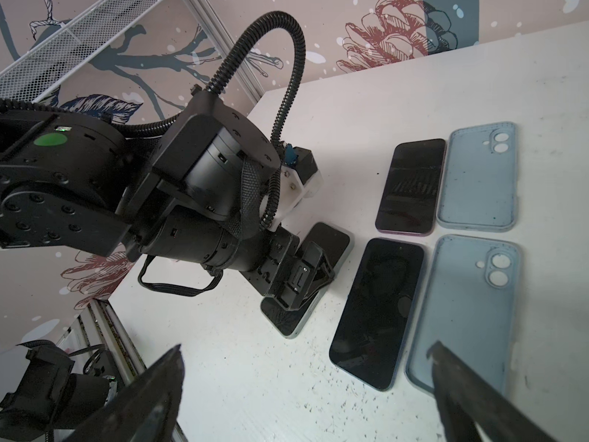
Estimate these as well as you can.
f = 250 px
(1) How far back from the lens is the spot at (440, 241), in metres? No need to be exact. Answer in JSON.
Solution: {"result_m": 0.27}
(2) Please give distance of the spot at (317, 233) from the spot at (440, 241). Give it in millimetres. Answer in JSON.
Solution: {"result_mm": 165}
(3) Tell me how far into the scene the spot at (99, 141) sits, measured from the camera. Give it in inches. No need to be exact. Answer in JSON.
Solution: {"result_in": 7}
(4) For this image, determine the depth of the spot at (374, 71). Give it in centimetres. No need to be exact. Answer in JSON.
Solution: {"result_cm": 55}
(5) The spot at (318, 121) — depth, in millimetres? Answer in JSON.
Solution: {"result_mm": 558}
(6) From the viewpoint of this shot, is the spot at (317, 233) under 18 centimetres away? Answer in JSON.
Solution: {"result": false}
